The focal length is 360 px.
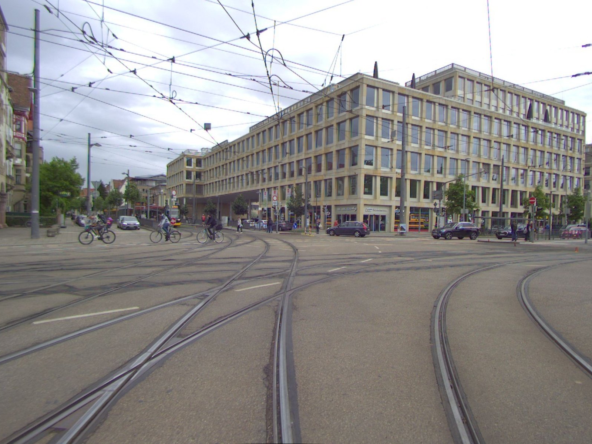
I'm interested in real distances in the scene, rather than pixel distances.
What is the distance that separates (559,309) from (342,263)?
7003mm

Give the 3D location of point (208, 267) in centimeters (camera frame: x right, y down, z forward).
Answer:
(-259, 128, 1066)

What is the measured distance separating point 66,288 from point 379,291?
6.54 meters

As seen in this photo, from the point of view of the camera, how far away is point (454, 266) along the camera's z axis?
1239 centimetres

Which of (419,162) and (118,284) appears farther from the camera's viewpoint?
(419,162)

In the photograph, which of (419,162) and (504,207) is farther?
(504,207)

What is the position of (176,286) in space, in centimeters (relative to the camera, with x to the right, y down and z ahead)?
(-261, 136, 783)

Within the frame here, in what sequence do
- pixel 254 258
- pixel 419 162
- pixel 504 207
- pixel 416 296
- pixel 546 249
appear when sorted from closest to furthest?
pixel 416 296
pixel 254 258
pixel 546 249
pixel 419 162
pixel 504 207

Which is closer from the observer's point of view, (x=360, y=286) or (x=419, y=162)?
(x=360, y=286)

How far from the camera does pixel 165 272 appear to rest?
9.56m

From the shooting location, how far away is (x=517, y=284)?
30.1 feet

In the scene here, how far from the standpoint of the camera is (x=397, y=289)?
8012 mm

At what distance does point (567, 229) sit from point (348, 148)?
2748 cm

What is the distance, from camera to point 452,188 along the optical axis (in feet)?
155

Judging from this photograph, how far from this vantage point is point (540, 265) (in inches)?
540

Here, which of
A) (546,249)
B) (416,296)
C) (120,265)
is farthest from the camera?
(546,249)

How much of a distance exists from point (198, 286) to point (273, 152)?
62.3m

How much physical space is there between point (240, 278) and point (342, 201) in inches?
1665

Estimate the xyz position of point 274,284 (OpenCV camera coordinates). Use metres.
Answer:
(-0.49, 1.37, 8.32)

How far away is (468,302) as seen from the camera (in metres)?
7.01

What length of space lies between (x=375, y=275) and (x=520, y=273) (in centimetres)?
489

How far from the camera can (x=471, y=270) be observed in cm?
1174

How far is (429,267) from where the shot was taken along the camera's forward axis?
12.3 metres
